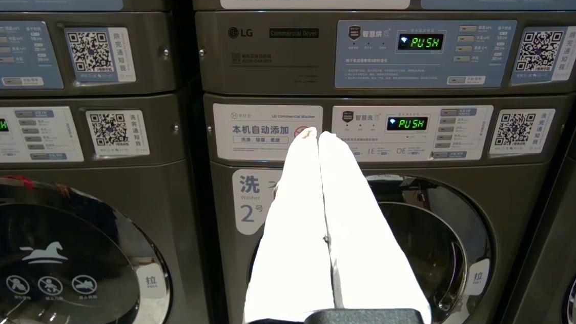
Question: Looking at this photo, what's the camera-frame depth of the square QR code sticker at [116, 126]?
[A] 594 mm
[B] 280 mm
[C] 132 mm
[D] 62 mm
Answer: [A]

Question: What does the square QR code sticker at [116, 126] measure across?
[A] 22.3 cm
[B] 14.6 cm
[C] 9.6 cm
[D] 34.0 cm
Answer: [C]

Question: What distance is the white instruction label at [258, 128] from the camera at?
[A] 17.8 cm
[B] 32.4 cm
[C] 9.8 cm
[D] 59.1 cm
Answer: [D]

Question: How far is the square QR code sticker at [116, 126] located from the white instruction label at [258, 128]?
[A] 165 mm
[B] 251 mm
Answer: [B]

